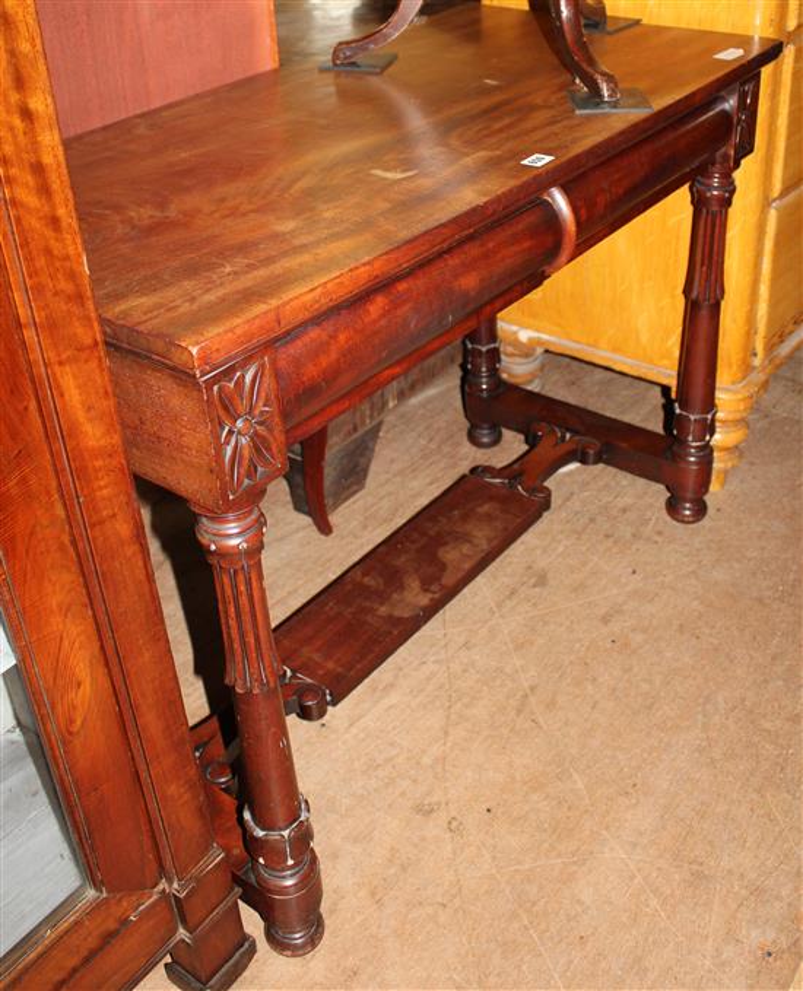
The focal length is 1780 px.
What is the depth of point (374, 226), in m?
2.120
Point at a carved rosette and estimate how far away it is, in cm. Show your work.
Location: (248, 426)
Edge pixels: (248, 365), (250, 485)
Span in pixels = sqrt((250 - 248)^2 + (485 - 365)^2) = 120 px
Actual span ≈ 13.3 cm
Depth = focal length * actual span / span in pixels = 1780 * 13.3 / 120 = 197.3 cm
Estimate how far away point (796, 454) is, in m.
3.533
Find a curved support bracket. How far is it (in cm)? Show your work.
Location: (542, 461)
Edge pixels: (486, 480), (594, 440)
Span in pixels = sqrt((594 - 486)^2 + (480 - 440)^2) = 115 px
Actual span ≈ 21.5 cm
Depth = focal length * actual span / span in pixels = 1780 * 21.5 / 115 = 332.8 cm
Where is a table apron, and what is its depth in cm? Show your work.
Location: (485, 269)
Edge pixels: (279, 391), (730, 120)
Span in pixels = sqrt((730 - 279)^2 + (391 - 120)^2) = 526 px
Actual span ≈ 65.2 cm
Depth = focal length * actual span / span in pixels = 1780 * 65.2 / 526 = 220.6 cm
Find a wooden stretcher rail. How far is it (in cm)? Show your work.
Location: (403, 583)
Edge pixels: (292, 670), (517, 492)
Span in pixels = sqrt((517 - 292)^2 + (670 - 492)^2) = 287 px
Actual span ≈ 47.8 cm
Depth = focal length * actual span / span in pixels = 1780 * 47.8 / 287 = 296.5 cm
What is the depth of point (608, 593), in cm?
312.6
